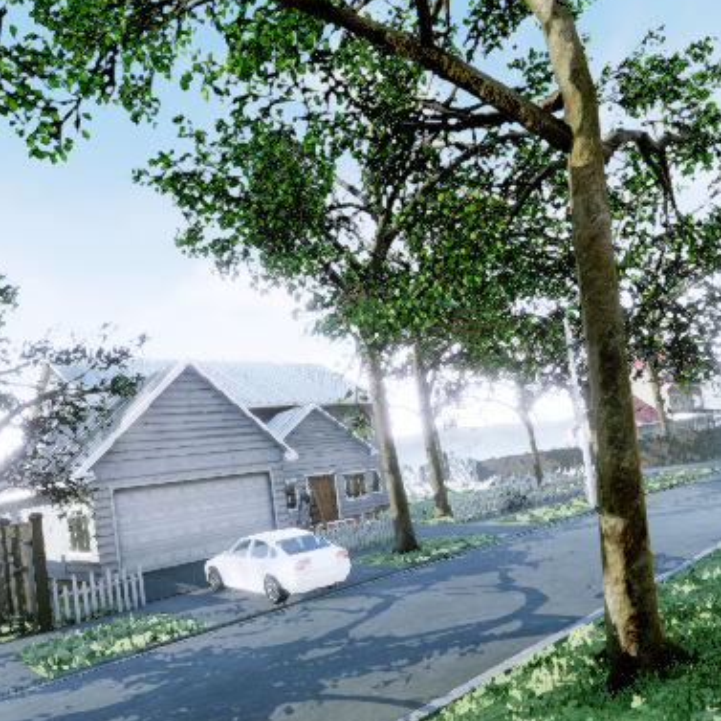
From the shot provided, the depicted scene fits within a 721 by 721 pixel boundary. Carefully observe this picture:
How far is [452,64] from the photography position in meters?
7.64

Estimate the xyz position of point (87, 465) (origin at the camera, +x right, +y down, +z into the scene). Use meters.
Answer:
(-7.20, 2.91, 16.89)

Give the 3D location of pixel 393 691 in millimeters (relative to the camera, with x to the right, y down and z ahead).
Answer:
(398, 4019, 6994)

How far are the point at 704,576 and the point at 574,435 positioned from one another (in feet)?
149

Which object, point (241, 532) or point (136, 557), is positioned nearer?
point (136, 557)

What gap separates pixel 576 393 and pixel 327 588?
1393 centimetres

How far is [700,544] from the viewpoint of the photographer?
42.0 feet

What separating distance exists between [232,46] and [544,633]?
8.86 m

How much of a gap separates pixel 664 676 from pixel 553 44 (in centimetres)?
737

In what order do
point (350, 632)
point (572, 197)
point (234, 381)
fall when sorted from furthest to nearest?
point (234, 381)
point (350, 632)
point (572, 197)

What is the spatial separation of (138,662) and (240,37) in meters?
9.77

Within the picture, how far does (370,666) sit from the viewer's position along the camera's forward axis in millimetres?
8061

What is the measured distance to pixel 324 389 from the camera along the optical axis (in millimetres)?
34297

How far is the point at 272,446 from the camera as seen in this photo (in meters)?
20.9

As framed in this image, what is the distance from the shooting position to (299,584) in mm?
13041

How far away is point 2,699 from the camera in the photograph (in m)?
9.56

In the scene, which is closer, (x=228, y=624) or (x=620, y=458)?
(x=620, y=458)

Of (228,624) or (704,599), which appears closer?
(704,599)

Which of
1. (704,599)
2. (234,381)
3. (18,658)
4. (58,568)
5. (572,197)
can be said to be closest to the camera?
(572,197)

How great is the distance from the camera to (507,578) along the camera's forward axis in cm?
1232

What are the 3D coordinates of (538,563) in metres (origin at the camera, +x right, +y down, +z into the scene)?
(4.15, 4.75, 13.46)

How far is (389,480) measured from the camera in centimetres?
1801

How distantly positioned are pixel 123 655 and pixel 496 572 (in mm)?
7648
